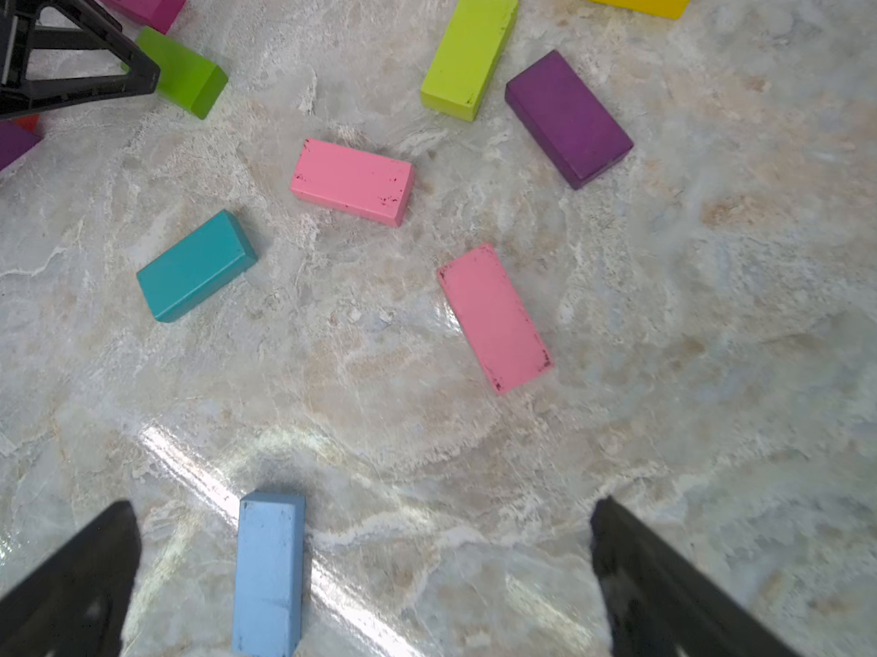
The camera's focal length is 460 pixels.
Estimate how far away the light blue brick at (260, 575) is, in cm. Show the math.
Actual size ≈ 3.2 cm
Edge pixels: (235, 574), (305, 577)
Size in the image = √((305 - 235)² + (577 - 574)²) = 70 px
Distance from the camera = focal length · actual size / size in the image = 460 · 3.2 / 70 = 21.0 cm
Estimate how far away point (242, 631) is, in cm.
20.8
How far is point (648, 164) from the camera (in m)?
0.22
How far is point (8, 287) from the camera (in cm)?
28.7
